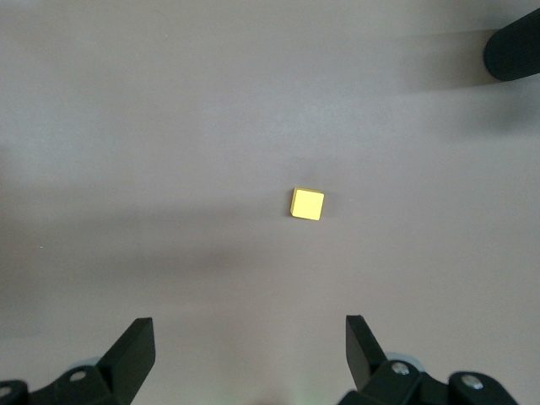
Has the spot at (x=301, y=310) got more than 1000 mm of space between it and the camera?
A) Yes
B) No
B) No
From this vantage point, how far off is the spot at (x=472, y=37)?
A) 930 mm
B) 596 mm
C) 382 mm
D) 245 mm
B) 596 mm
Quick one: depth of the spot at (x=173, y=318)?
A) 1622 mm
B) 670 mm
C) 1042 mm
B) 670 mm
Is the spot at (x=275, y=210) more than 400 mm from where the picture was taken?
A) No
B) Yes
B) Yes
